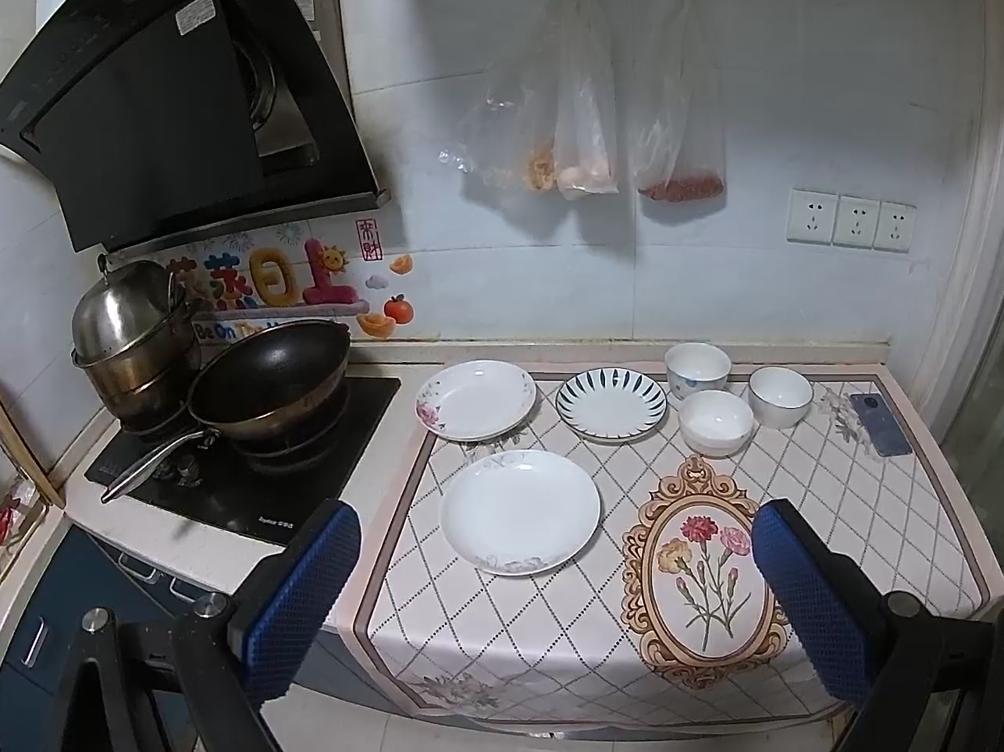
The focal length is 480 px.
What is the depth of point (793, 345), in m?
0.838
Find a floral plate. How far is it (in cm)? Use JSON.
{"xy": [475, 399], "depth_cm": 83.4}
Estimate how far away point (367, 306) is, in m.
0.886
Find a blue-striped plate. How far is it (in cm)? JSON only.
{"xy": [612, 403], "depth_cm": 80.4}
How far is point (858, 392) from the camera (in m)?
0.768
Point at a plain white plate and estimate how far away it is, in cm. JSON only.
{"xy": [518, 509], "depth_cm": 62.8}
